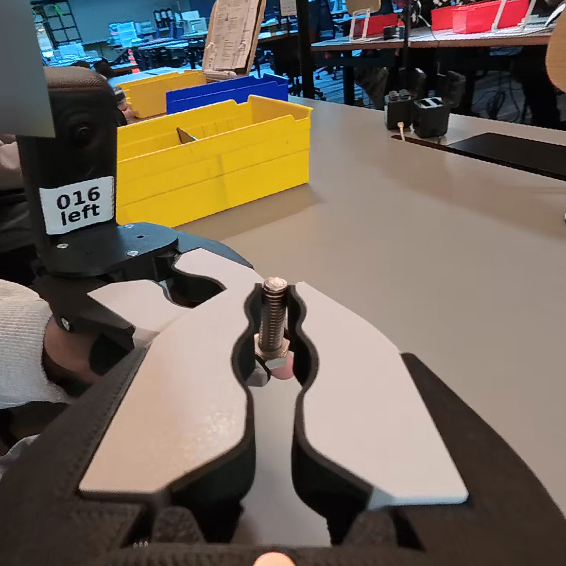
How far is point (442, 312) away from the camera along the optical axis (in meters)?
0.322

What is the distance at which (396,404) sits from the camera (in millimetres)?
81

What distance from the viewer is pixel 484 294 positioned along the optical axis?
1.097 ft

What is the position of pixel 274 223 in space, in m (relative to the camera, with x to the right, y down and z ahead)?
(-0.010, -0.074, 0.509)

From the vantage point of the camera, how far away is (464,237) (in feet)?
1.364

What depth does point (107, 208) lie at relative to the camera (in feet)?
0.768

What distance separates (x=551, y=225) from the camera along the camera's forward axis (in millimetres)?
415

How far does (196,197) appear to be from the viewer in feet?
1.734

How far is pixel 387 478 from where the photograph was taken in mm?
66

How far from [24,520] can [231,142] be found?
504 mm

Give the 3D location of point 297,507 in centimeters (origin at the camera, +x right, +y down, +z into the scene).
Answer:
(0.8, 12.3, 20.4)

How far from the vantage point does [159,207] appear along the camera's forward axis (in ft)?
1.675

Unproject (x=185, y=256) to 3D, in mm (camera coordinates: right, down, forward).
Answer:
(-52, -13, 212)
